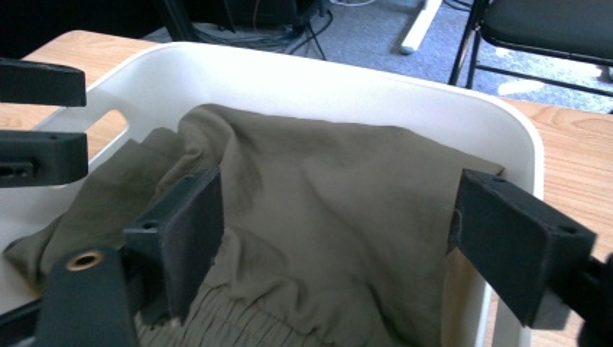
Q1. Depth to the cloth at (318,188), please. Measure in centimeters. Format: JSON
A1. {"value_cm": 20.9}

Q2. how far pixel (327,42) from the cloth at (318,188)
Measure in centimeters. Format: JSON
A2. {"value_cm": 147.9}

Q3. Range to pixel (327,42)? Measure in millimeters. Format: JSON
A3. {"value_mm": 1535}

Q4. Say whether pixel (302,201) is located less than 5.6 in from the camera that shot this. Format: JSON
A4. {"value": false}

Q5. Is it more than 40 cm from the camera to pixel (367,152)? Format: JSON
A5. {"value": false}

